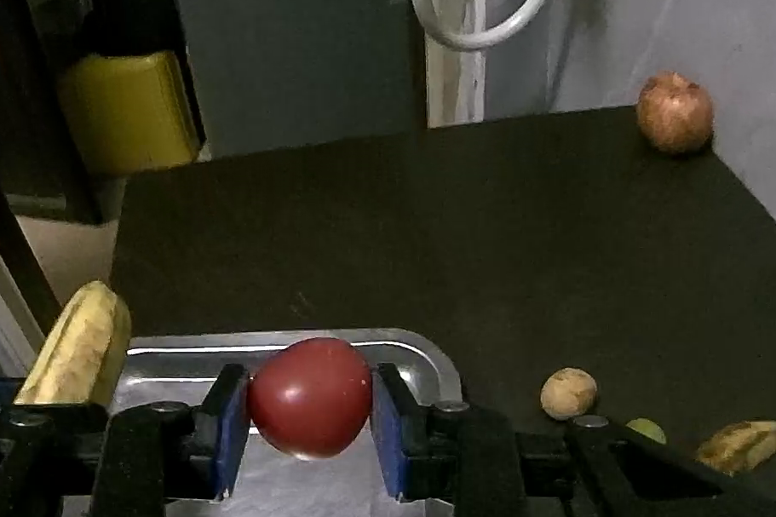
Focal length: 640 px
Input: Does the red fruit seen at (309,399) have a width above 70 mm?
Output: no
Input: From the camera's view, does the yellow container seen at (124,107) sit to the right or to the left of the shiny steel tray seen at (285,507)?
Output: left
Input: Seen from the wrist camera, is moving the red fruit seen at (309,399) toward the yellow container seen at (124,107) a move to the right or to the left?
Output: left
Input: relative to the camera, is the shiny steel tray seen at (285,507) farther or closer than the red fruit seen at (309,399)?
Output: farther
